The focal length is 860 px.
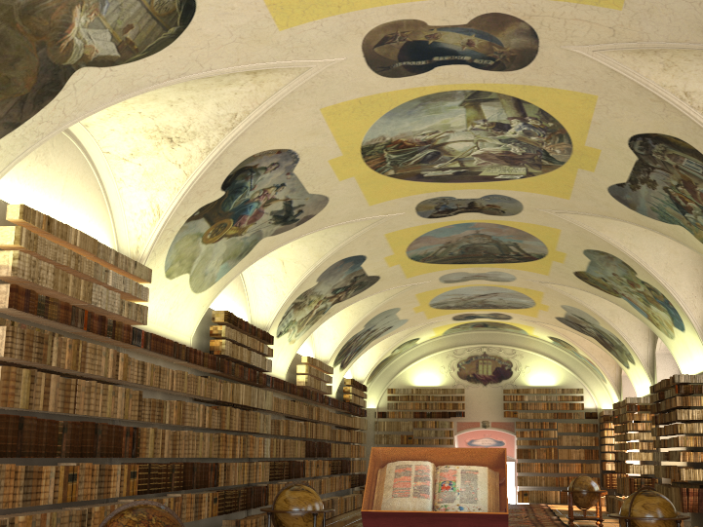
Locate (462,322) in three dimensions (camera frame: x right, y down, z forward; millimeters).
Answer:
(4688, 2509, 36268)

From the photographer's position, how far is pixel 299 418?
83.5ft

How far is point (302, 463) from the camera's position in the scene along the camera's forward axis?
24.4 m

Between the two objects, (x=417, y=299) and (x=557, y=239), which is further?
(x=417, y=299)

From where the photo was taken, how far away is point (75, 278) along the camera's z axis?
455 inches

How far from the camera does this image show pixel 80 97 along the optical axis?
1042cm

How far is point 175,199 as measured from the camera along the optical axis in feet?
45.8

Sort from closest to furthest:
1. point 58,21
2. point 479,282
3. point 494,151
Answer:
point 58,21 < point 494,151 < point 479,282

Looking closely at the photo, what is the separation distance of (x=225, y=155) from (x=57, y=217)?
2.77 metres

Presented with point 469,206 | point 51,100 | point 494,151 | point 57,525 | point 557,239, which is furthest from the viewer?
point 557,239

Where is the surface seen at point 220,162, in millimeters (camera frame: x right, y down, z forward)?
(-2071, -1606, 13840)

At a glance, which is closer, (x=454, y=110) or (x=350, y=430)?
(x=454, y=110)

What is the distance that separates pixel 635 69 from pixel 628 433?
18.0 m

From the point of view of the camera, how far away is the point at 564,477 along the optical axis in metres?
35.8

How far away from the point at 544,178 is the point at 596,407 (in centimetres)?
2245

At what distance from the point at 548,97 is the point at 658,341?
16.2 metres

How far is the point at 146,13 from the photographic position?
9818 mm

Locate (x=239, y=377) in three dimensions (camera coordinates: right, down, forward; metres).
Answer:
(-2.43, 2.47, 18.73)

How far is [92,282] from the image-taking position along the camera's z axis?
12384mm

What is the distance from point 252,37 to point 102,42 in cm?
198

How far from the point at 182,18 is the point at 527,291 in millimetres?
20397

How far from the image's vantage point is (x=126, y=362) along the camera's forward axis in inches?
511
